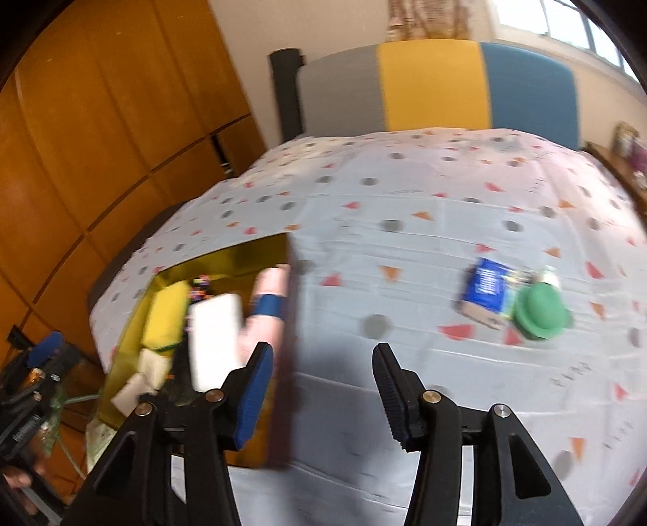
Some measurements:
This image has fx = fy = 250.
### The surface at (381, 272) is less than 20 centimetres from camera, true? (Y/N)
N.

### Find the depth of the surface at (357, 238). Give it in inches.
Approx. 14.2 inches.

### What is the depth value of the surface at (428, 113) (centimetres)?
Approx. 66.5 centimetres.

